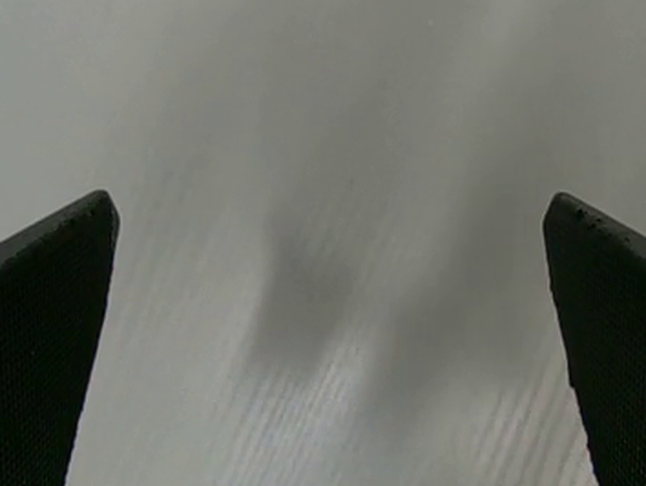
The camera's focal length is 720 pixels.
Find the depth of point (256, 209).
0.253 m or so.
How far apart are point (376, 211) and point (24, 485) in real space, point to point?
Looks like 0.163 m.
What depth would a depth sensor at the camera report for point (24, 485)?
Close to 0.100 m.
